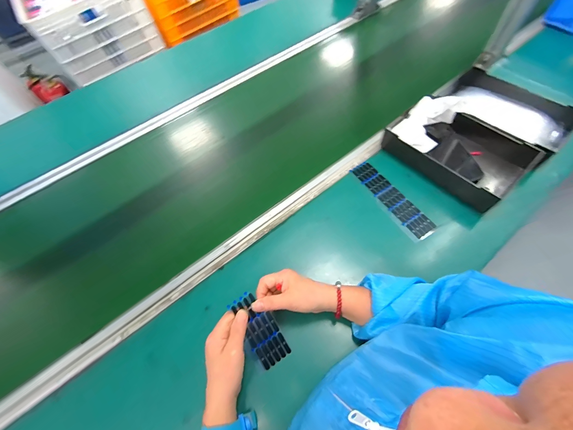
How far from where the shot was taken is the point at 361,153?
0.611 m

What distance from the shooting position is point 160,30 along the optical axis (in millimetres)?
1404

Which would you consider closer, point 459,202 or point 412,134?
point 459,202

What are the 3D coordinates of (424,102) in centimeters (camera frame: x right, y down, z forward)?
(30.2, -24.8, 58.9)

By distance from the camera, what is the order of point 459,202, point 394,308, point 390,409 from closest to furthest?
point 390,409, point 394,308, point 459,202

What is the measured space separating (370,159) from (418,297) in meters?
0.341

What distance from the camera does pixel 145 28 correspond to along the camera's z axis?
1.283 meters

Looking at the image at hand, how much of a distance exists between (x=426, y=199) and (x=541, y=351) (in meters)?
0.444

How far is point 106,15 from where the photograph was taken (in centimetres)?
119.0

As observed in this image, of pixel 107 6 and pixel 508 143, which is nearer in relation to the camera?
pixel 508 143

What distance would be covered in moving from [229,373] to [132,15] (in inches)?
61.53

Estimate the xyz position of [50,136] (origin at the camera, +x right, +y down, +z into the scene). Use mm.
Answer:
(-961, -321, 1093)

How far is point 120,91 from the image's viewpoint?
1.291m

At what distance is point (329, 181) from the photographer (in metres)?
0.584

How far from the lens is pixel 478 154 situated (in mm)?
569

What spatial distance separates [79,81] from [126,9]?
394 millimetres

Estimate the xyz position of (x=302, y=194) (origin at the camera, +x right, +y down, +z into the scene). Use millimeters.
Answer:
(33, -44, 563)

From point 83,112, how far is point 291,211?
1.201m

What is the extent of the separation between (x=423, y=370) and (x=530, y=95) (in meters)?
0.687

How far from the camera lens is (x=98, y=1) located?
3.762 feet

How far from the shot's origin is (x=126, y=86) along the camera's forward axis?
1305mm

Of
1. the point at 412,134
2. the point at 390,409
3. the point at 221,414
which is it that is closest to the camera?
the point at 390,409

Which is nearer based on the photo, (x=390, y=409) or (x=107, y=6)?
(x=390, y=409)
